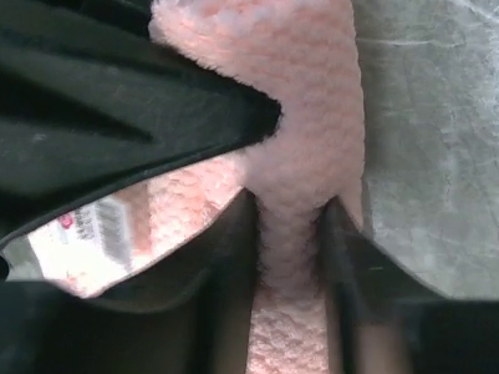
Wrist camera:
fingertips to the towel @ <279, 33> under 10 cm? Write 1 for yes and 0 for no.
1

